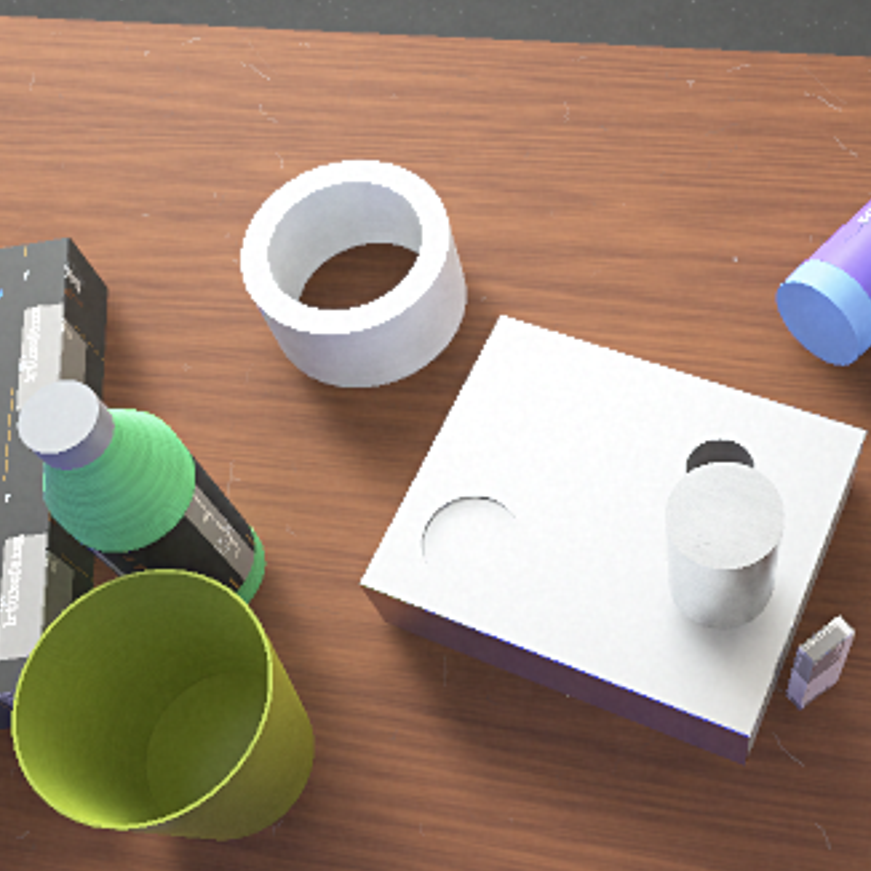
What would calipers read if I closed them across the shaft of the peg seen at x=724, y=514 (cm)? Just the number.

4.2

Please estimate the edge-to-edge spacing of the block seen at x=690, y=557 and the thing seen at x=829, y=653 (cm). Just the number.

0.6

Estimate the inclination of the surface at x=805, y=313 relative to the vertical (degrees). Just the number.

0

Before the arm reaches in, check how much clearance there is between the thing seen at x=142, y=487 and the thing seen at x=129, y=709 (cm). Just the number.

1.5

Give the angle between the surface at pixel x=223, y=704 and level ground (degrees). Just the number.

0

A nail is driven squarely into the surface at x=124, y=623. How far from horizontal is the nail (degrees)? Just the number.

7

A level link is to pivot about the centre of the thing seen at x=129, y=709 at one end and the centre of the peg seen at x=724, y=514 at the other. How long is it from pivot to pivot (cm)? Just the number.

22.1

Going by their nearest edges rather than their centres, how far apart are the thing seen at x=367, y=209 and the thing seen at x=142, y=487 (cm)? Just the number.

8.2

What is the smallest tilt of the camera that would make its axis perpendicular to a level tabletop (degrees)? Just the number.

31

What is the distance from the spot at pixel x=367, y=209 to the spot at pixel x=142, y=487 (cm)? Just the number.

22.0

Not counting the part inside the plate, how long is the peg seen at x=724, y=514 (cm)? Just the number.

6.2

